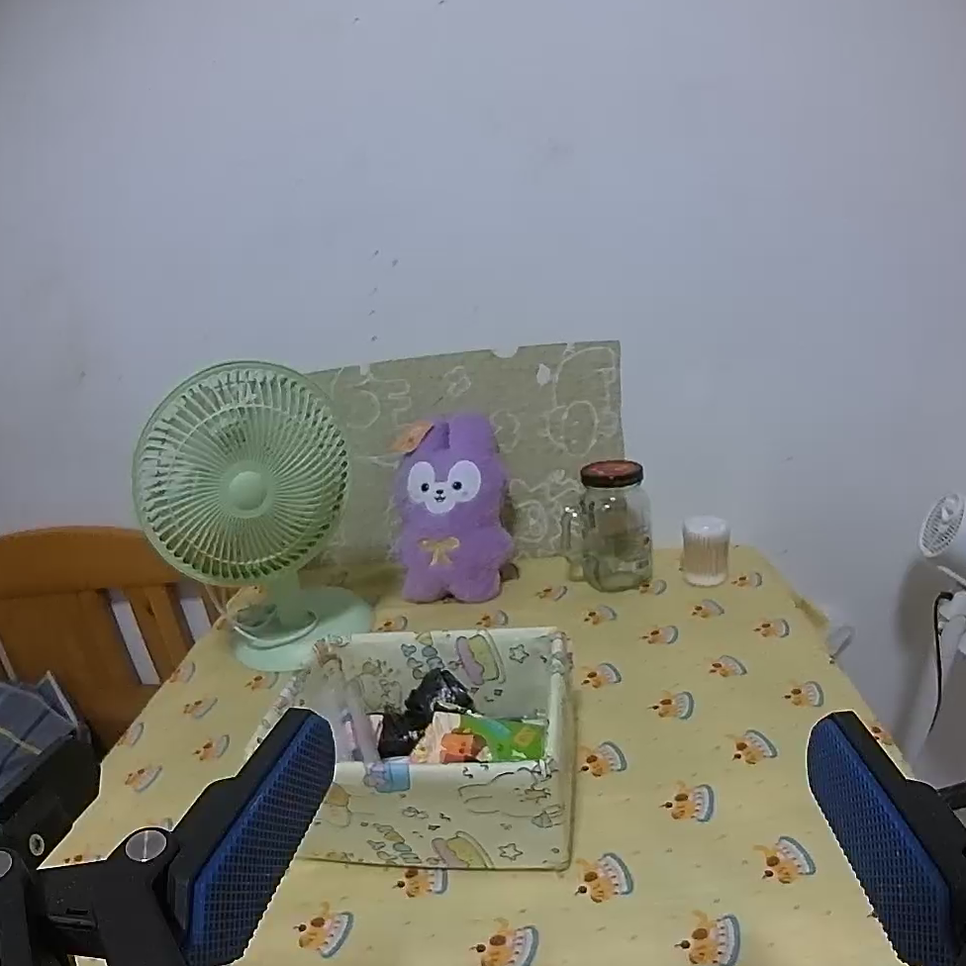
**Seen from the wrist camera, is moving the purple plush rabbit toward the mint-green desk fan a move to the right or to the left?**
Left

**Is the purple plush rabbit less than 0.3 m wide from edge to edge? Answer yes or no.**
Yes

